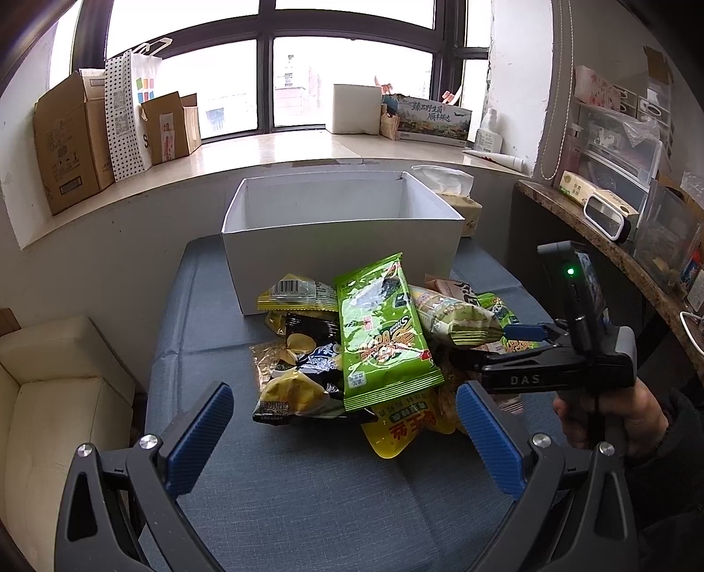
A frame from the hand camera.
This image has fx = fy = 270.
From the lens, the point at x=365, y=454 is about 21.6 cm away.
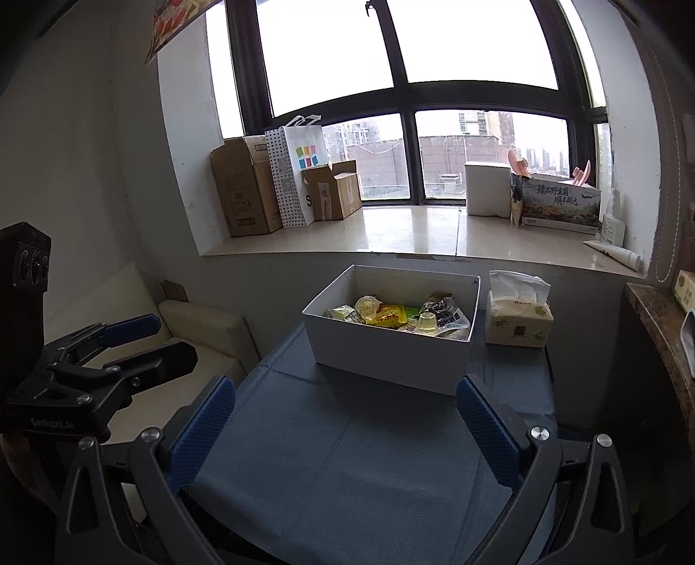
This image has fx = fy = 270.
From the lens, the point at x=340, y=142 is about 105.5 cm away.
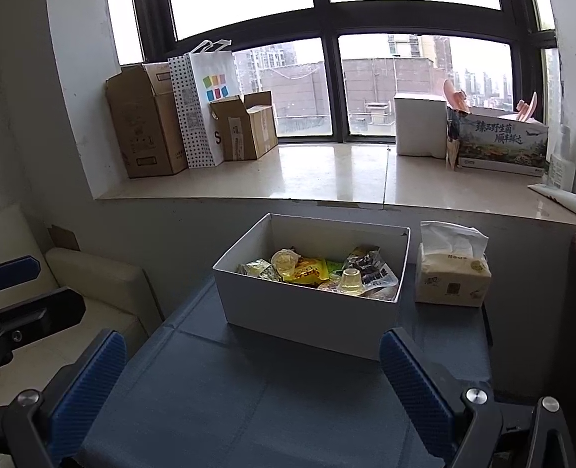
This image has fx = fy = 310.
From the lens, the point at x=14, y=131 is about 88.7 cm away.
